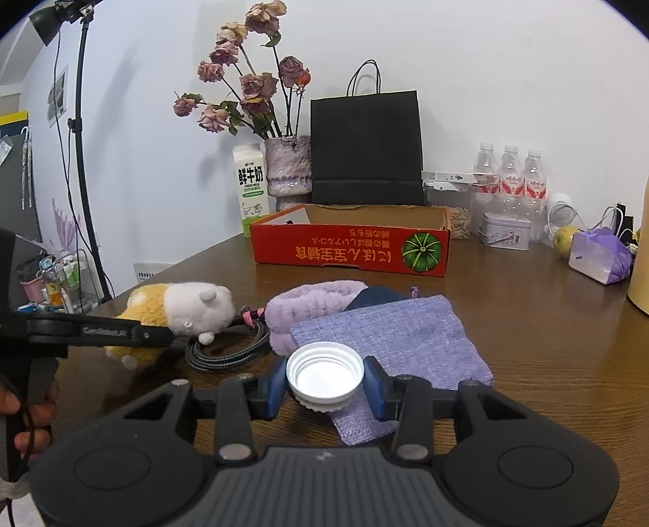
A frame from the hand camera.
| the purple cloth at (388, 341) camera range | 8 inches |
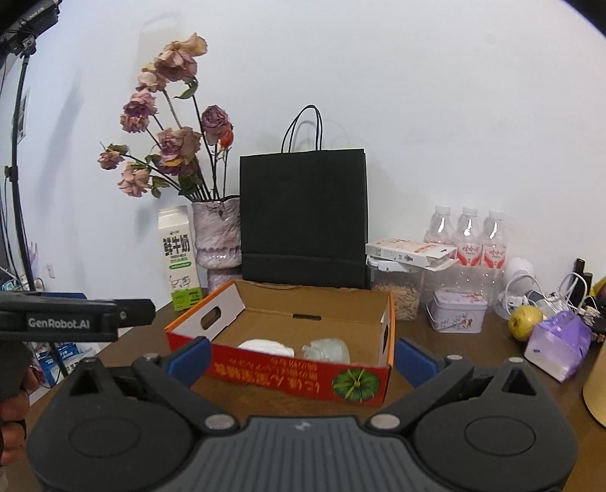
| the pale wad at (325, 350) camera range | 14 inches |
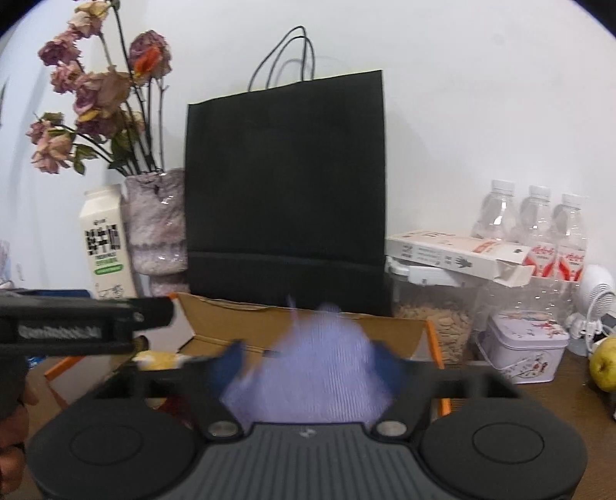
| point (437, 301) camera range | 12 inches |
